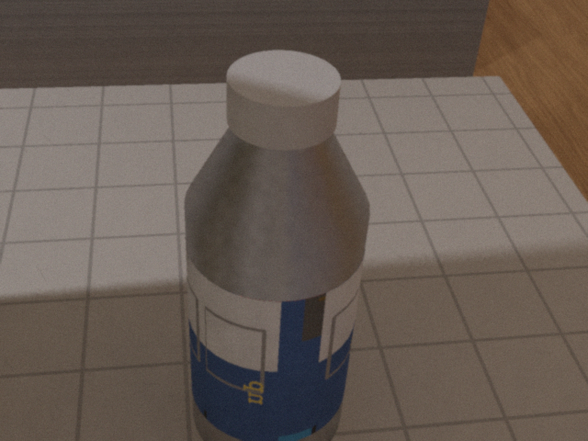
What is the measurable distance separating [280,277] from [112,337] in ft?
0.41

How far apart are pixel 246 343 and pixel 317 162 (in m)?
0.06

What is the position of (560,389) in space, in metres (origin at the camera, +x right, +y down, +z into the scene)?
(0.103, 0.065, 0.309)

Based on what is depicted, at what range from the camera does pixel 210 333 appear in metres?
0.24

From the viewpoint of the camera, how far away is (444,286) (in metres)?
0.35

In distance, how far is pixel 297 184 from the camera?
0.21 meters

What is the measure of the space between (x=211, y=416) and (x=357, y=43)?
346 mm

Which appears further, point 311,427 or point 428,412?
point 428,412

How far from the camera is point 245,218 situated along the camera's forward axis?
0.21 meters

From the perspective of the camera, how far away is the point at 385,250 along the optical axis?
36.7cm

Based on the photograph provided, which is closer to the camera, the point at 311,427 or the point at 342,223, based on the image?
the point at 342,223

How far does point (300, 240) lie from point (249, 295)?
0.90 inches

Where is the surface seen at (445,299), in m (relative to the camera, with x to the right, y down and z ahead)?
(0.065, 0.034, 0.344)

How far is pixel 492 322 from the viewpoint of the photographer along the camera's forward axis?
33.4cm

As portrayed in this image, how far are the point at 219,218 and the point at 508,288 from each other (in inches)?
7.09

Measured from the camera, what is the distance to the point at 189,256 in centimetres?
23.4

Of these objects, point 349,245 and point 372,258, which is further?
point 372,258

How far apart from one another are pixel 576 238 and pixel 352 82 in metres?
0.17

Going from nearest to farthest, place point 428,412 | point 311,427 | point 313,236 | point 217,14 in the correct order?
point 313,236 → point 311,427 → point 428,412 → point 217,14

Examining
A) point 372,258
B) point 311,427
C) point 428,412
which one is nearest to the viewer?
point 311,427

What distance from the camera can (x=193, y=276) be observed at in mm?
235

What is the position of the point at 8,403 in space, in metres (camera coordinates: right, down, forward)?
(-0.104, 0.067, 0.289)

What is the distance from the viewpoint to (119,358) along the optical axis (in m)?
0.31
